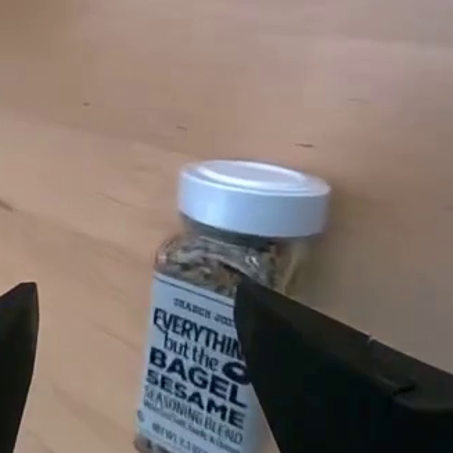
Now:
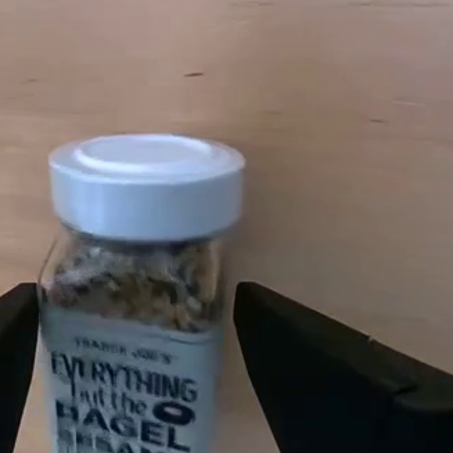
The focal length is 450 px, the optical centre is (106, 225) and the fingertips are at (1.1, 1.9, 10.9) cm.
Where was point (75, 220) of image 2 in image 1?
[189, 211]
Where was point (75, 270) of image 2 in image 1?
[182, 252]
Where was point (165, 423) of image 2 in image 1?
[230, 380]
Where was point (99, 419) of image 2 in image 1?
[180, 368]
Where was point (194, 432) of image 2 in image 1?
[250, 393]
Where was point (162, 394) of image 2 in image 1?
[231, 355]
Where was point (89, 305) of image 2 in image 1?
[187, 279]
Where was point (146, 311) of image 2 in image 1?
[228, 290]
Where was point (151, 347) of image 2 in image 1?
[229, 316]
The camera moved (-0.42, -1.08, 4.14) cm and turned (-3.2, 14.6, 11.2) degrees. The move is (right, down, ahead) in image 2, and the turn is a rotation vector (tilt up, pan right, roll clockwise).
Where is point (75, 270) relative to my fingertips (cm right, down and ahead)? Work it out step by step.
Same point in image 1: (182, 252)
Lens distortion: small
Without the rotation = (182, 252) rotated by (3.2, -14.6, -11.2) degrees = (68, 223)
Disparity in y = 223 − 270 = -47 px
Pixels from centre = 223 − 225 = -2 px
Depth = (focal length × move down − pixels from centre × move ahead) / disparity = (450 × (-1.08) − (-2) × 4.14) / (-47) = (-486 − (-8.28)) / (-47) = -477.72 / (-47) = 10.2 cm
Right of the camera = (x − centre x) × depth / focal length = (75 − 106) × 10.2 / 450 = -0.7 cm
Down from the camera = (y − centre y) × depth / focal length = (270 − 225) × 10.2 / 450 = 1.0 cm
From the fingertips = (right, down, depth) − fingertips = (-0.7, 1.0, 10.2) − (1.1, 1.9, 10.9) = (-1.8, -0.9, -0.7) cm
Between the fingers? maybe
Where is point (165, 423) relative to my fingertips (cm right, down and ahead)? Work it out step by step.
Same point in image 1: (230, 380)
Lens distortion: small
Without the rotation = (230, 380) rotated by (3.2, -14.6, -11.2) degrees = (135, 332)
Disparity in y = 332 − 423 = -91 px
Pixels from centre = 332 − 225 = 107 px
Depth = (focal length × move down − pixels from centre × move ahead) / disparity = (450 × (-1.08) − 107 × 4.14) / (-91) = (-486 − 442.98) / (-91) = -928.98 / (-91) = 10.2 cm
Right of the camera = (x − centre x) × depth / focal length = (165 − 106) × 10.2 / 450 = 1.3 cm
Down from the camera = (y − centre y) × depth / focal length = (423 − 225) × 10.2 / 450 = 4.5 cm
From the fingertips = (right, down, depth) − fingertips = (1.3, 4.5, 10.2) − (1.1, 1.9, 10.9) = (0.2, 2.6, -0.7) cm
Between the fingers? no
